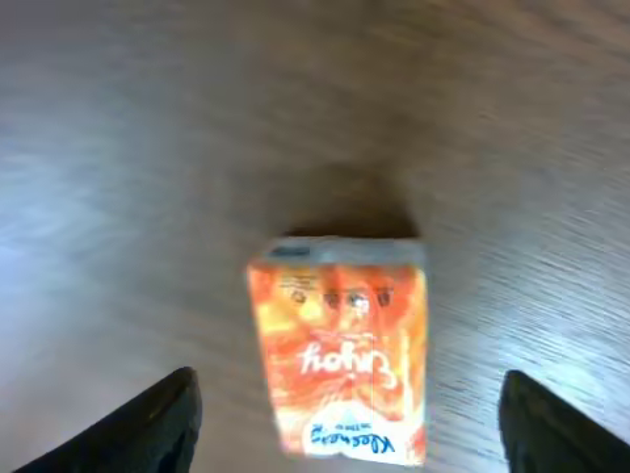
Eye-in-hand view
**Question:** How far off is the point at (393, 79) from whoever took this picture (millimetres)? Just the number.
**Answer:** 119

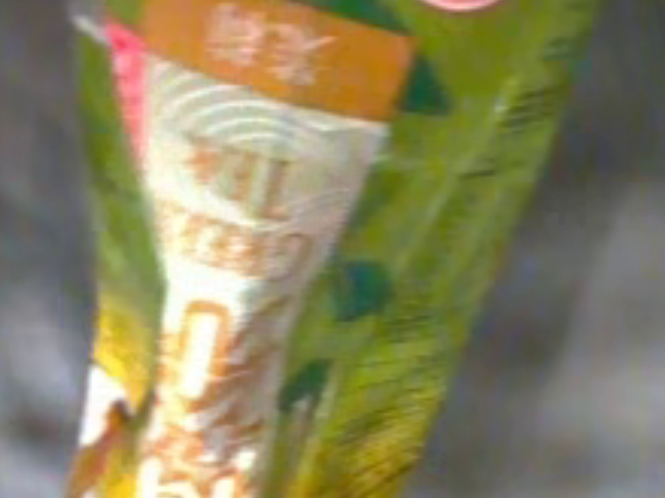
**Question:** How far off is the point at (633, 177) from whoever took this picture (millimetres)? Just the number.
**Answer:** 137

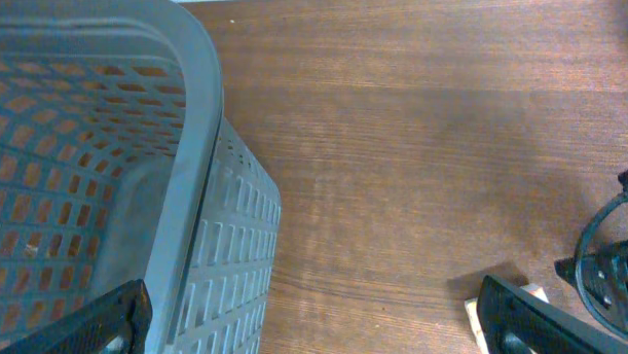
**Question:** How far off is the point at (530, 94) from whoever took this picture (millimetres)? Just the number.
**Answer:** 399

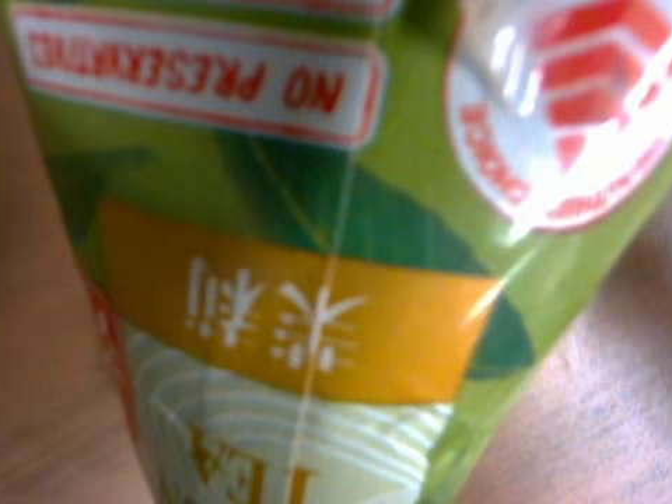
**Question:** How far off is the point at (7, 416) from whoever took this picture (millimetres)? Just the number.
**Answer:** 222

